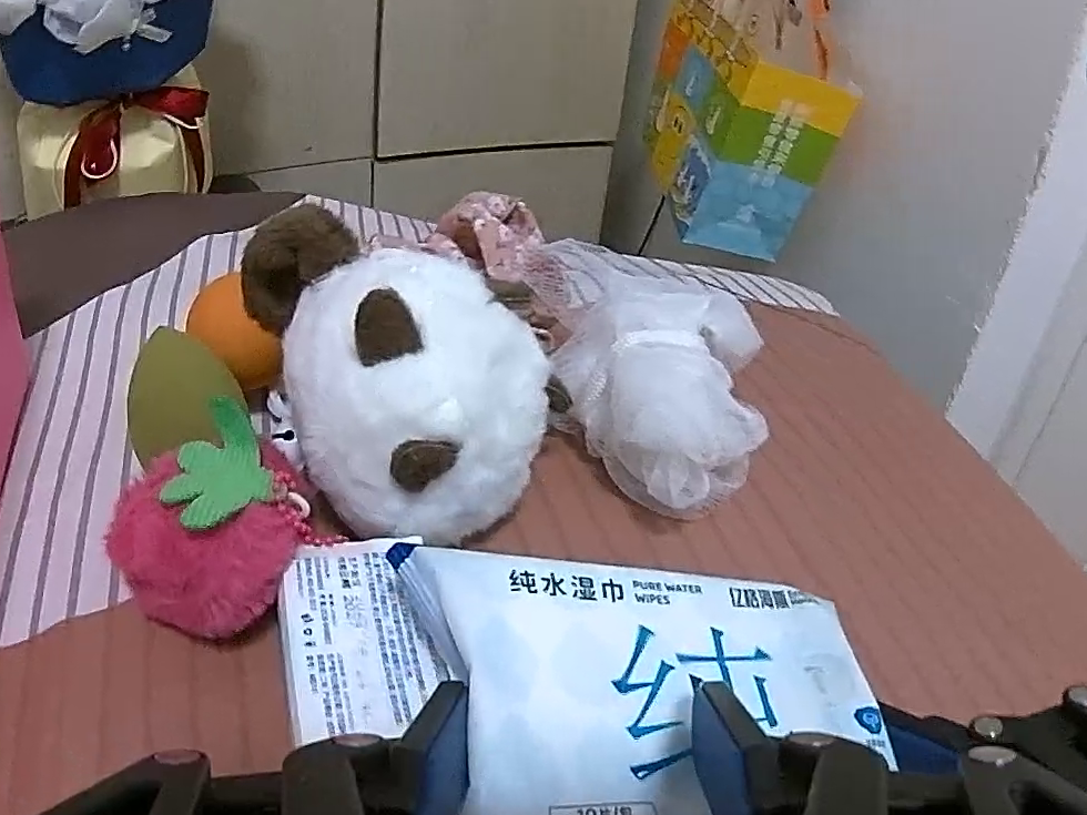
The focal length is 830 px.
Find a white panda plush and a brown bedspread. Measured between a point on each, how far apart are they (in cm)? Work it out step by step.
White panda plush: at (417, 387), depth: about 20.4 cm
Brown bedspread: at (966, 612), depth: about 25.9 cm
Offset across the image: about 18.4 cm
Depth offset = 25.9 - 20.4 = 5.5 cm
Total distance = sqrt(offset across the image^2 + depth offset^2) = sqrt(18.4^2 + 5.5^2) = 19.2 cm
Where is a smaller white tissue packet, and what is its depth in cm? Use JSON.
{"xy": [578, 662], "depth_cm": 16.5}
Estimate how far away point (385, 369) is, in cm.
20.3
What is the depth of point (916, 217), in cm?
64.1
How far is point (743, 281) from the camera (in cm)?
44.5
